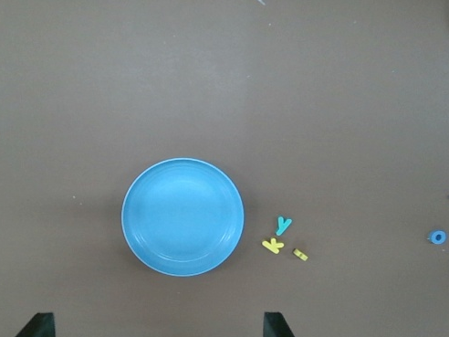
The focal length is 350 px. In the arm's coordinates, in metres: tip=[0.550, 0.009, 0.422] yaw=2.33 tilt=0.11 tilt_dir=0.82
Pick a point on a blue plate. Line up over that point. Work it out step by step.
Blue plate: at (182, 214)
Going straight down, the gripper lands at: (174, 175)
Offset right in the image ≈ 0.012 m
Offset up in the image ≈ -0.067 m
Image right, in the arm's axes = (cos(yaw), sin(yaw)) = (cos(2.33), sin(2.33)) = (-0.688, 0.725)
Image up, in the arm's axes = (-sin(yaw), cos(yaw)) = (-0.725, -0.688)
Move = offset right × image right + offset up × image up = 0.012 × (-0.688, 0.725) + (-0.067) × (-0.725, -0.688) = (0.040, 0.055) m
Target = tip + move = (0.550, 0.009) + (0.040, 0.055) = (0.590, 0.064) m
Length of the move = √(0.040² + 0.055²) = 0.068 m
Lined up before the move (within 0.02 m)? 0.068 ≥ 0.02, so no
